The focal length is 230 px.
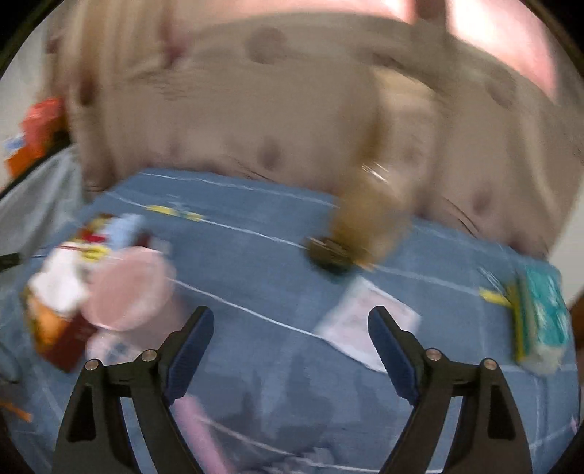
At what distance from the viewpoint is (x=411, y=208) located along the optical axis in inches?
11.88

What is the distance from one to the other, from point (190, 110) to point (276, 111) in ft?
0.704

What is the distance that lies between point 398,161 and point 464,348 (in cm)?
23.9

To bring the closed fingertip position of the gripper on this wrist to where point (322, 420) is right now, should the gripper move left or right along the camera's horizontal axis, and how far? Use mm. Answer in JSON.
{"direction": "right", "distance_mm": 27}

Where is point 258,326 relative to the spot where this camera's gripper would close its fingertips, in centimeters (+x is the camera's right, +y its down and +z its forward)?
(-3.5, 4.7, 9.5)

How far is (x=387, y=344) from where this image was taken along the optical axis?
0.084m

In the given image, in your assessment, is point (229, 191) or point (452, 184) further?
point (229, 191)

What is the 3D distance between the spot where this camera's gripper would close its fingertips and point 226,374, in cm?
11.6

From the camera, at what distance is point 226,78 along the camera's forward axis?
33.9 centimetres

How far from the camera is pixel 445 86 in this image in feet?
0.697

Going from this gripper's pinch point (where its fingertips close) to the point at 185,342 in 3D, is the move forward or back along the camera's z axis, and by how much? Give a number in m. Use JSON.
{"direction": "back", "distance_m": 0.053}

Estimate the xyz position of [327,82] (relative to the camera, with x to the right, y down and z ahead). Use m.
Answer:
(0.061, -0.278, 0.300)

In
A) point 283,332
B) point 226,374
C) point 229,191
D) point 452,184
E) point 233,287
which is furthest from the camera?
point 229,191

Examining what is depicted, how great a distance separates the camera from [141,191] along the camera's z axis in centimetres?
44.8

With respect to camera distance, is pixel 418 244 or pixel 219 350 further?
pixel 418 244

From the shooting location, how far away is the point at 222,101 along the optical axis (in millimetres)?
378

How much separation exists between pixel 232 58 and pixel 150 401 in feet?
1.604

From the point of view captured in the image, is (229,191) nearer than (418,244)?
No

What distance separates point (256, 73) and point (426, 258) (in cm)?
43.8

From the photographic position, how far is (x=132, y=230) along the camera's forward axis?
24.1 centimetres

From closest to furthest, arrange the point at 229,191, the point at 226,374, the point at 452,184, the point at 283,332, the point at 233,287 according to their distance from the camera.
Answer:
1. the point at 226,374
2. the point at 283,332
3. the point at 233,287
4. the point at 452,184
5. the point at 229,191

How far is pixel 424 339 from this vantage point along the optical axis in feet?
0.684

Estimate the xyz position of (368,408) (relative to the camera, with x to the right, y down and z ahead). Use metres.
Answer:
(0.071, 0.147, 0.158)

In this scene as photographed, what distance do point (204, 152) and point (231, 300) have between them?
0.398 m

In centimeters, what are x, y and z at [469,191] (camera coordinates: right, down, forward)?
(34.4, -10.8, 32.1)

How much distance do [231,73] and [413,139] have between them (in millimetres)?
352

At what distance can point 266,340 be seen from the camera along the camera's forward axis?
0.696ft
